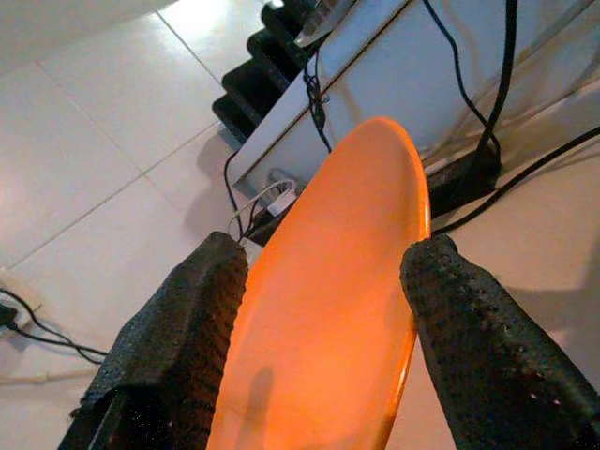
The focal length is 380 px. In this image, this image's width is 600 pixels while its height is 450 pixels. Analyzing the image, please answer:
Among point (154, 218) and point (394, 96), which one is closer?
point (394, 96)

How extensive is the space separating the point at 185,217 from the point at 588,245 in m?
0.65

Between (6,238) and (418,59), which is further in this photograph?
(6,238)

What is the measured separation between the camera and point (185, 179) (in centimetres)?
75.6

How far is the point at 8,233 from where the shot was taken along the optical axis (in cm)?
61.4

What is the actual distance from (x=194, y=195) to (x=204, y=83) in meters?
0.28

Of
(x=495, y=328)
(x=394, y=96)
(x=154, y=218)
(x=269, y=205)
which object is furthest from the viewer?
(x=154, y=218)

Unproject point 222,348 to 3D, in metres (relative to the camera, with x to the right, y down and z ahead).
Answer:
(-0.015, 0.026, 0.077)

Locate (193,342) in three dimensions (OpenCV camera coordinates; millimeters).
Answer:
(-18, 21, 64)

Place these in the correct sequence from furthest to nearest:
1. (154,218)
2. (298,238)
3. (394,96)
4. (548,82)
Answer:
(154,218), (394,96), (548,82), (298,238)

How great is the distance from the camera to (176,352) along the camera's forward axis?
0.199 feet

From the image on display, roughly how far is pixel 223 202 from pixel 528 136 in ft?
1.85

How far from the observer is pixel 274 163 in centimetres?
67.9

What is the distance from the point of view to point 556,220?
0.27 m

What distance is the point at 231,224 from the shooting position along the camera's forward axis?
2.518 feet

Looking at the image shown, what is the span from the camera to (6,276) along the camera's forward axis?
58.0 centimetres

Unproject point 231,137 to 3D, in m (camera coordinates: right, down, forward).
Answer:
(-0.146, -0.183, 0.822)

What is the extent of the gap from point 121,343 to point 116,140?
2.505ft

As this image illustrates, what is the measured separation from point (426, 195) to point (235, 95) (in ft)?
2.02

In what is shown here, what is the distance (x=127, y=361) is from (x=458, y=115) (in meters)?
0.40

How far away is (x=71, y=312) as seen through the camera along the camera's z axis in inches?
24.13

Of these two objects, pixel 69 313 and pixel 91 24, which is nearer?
pixel 69 313

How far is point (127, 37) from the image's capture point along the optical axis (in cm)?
81.6
